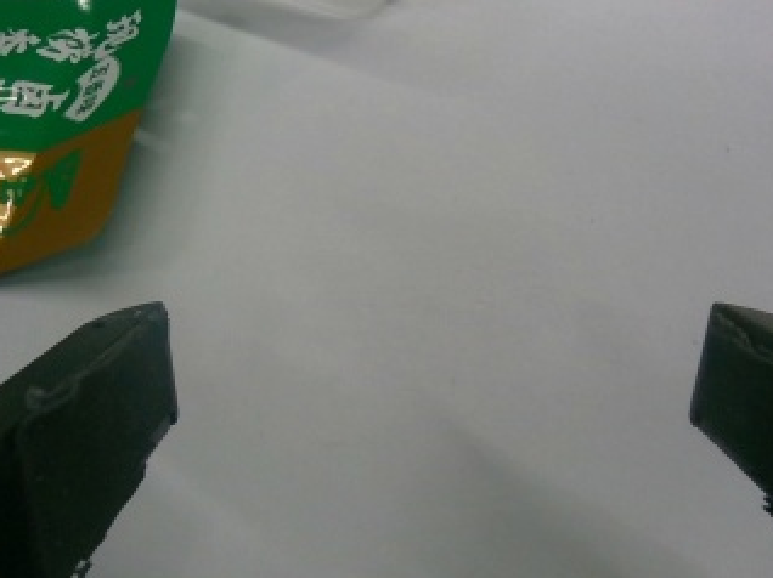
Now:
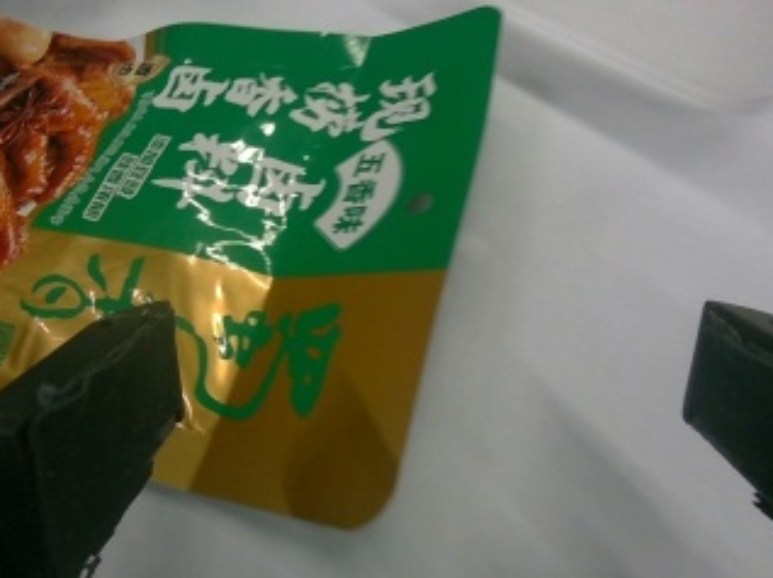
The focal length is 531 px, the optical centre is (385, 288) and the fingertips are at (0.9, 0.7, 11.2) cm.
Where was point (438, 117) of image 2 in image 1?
[143, 34]
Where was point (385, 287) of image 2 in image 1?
[107, 130]
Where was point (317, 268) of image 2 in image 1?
[65, 137]
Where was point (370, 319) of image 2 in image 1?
[99, 148]
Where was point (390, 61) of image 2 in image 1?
[111, 8]
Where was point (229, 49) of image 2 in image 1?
out of view
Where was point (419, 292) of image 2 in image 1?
[128, 125]
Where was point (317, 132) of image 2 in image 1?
[61, 61]
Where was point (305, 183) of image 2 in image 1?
[55, 94]
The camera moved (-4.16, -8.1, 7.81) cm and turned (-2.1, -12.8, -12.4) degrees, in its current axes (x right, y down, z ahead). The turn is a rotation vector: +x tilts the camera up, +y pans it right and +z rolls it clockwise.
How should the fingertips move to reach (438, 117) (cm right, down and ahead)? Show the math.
Match in image 1: (143, 34)
Lens distortion: small
Without the rotation = (143, 34) rotated by (2.1, 12.8, 12.4) degrees = (329, -6)
Shift in y = -6 - 117 = -123 px
Pixels from centre = -6 - 288 = -294 px
Depth = (focal length × move down - pixels from centre × move ahead) / shift = (531 × (-8.1) - (-294) × 7.81) / (-123) = (-4301.1 - (-2296.14)) / (-123) = -2004.96 / (-123) = 16.3 cm
Right of the camera = (x - centre x) × depth / focal length = (438 - 385) × 16.3 / 531 = 1.6 cm
Down from the camera = (y - centre y) × depth / focal length = (117 - 288) × 16.3 / 531 = -5.2 cm
From the fingertips = (right, down, depth) - fingertips = (1.6, -5.2, 16.3) - (0.9, 0.7, 11.2) = (0.7, -5.9, 5.1) cm
Between the fingers? no
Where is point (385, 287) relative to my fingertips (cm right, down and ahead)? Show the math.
Match in image 1: (107, 130)
Lens distortion: small
Without the rotation = (107, 130) rotated by (2.1, 12.8, 12.4) degrees = (279, 81)
Shift in y = 81 - 287 = -206 px
Pixels from centre = 81 - 288 = -207 px
Depth = (focal length × move down - pixels from centre × move ahead) / shift = (531 × (-8.1) - (-207) × 7.81) / (-206) = (-4301.1 - (-1616.67)) / (-206) = -2684.43 / (-206) = 13.0 cm
Right of the camera = (x - centre x) × depth / focal length = (385 - 385) × 13.0 / 531 = 0.0 cm
Down from the camera = (y - centre y) × depth / focal length = (287 - 288) × 13.0 / 531 = 0.0 cm
From the fingertips = (right, down, depth) - fingertips = (0.0, 0.0, 13.0) - (0.9, 0.7, 11.2) = (-0.9, -0.7, 1.8) cm
Between the fingers? no
